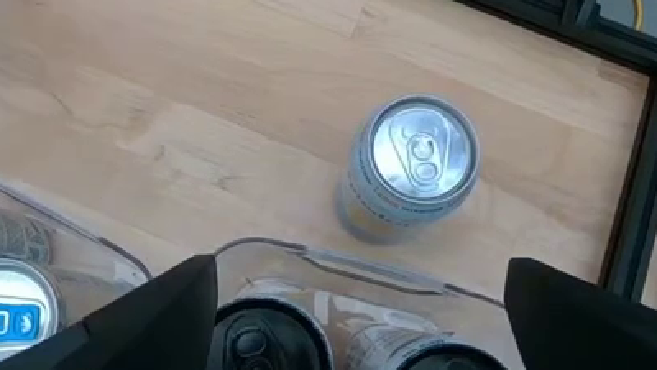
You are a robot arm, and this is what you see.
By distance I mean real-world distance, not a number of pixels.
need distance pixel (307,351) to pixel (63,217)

about 9 in

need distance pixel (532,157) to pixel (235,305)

about 11 in

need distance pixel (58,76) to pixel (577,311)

about 15 in

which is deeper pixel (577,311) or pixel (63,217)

pixel (63,217)

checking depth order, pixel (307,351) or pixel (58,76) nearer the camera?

pixel (307,351)

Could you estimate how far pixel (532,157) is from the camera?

about 15 in

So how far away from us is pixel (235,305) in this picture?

about 8 in

